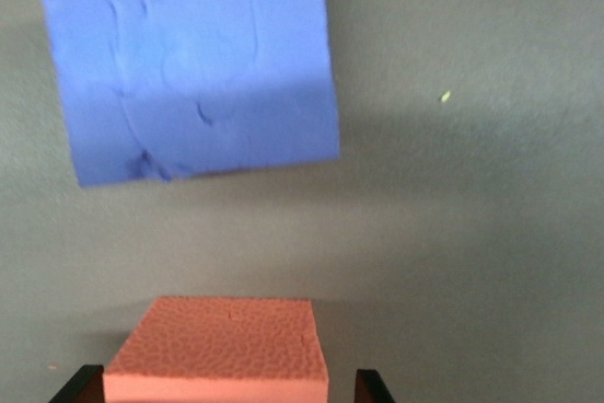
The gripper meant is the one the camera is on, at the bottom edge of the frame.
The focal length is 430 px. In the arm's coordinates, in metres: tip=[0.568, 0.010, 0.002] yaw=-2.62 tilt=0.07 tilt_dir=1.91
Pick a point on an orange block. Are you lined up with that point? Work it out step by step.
Orange block: pixel (216, 383)
Spot straight below the gripper: (230, 392)
Gap right in the image ≈ 0.001 m
Gap up in the image ≈ 0.030 m
Image right, in the arm's axes = (cos(yaw), sin(yaw)) = (cos(-2.62), sin(-2.62)) = (-0.867, -0.498)
Image up, in the arm's axes = (-sin(yaw), cos(yaw)) = (0.498, -0.867)
Move = gap right × image right + gap up × image up = 0.001 × (-0.867, -0.498) + 0.030 × (0.498, -0.867) = (0.014, -0.027) m
Goal = tip + move = (0.568, 0.010) + (0.014, -0.027) = (0.582, -0.017) m
Distance to move = √(0.014² + (-0.027)²) = 0.030 m
Lined up (within 0.02 m)? 0.030 ≥ 0.02, so no
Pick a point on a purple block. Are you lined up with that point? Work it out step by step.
Purple block: pixel (194, 69)
Spot straight below the gripper: (230, 392)
Gap right in the image ≈ 0.000 m
Gap up in the image ≈ 0.108 m
Image right, in the arm's axes = (cos(yaw), sin(yaw)) = (cos(-2.62), sin(-2.62)) = (-0.867, -0.498)
Image up, in the arm's axes = (-sin(yaw), cos(yaw)) = (0.498, -0.867)
Move = gap right × image right + gap up × image up = 0.000 × (-0.867, -0.498) + 0.108 × (0.498, -0.867) = (0.054, -0.094) m
Goal = tip + move = (0.568, 0.010) + (0.054, -0.094) = (0.622, -0.084) m
Distance to move = √(0.054² + (-0.094)²) = 0.108 m
Lined up (within 0.02 m)? 0.108 ≥ 0.02, so no
